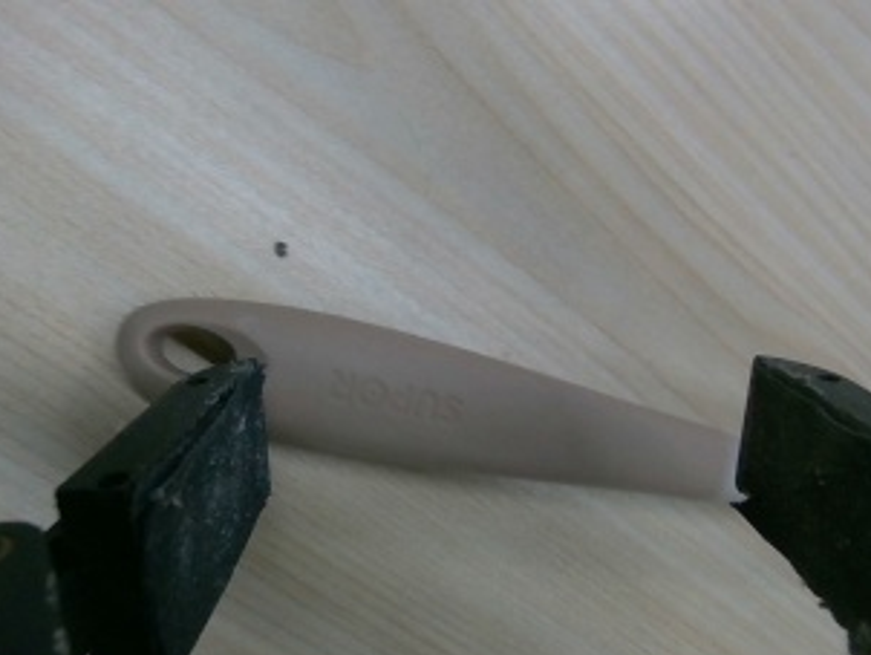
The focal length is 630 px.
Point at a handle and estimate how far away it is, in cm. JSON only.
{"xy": [385, 396], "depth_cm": 11.9}
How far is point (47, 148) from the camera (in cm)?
10.4
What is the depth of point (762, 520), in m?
0.093
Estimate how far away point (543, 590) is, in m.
0.138
